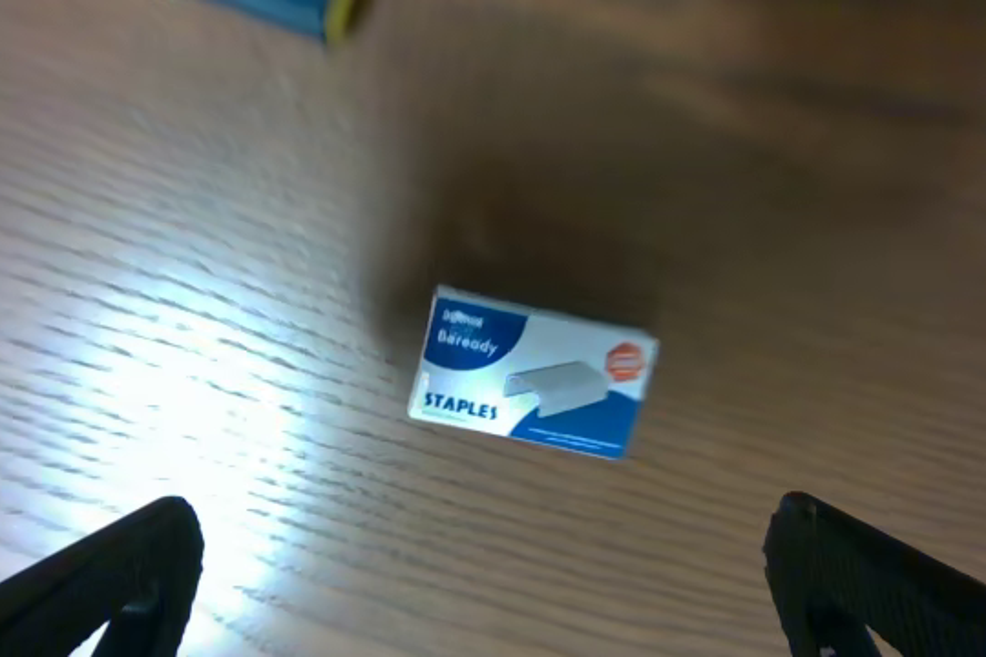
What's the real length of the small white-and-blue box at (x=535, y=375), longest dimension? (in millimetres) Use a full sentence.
The real-world length of the small white-and-blue box at (x=535, y=375) comes to approximately 51 mm.
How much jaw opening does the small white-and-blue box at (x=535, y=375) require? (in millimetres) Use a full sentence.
The true width of the small white-and-blue box at (x=535, y=375) is 30 mm.
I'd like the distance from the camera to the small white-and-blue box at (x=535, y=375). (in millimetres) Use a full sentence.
From where the picture was taken, the small white-and-blue box at (x=535, y=375) is about 132 mm away.
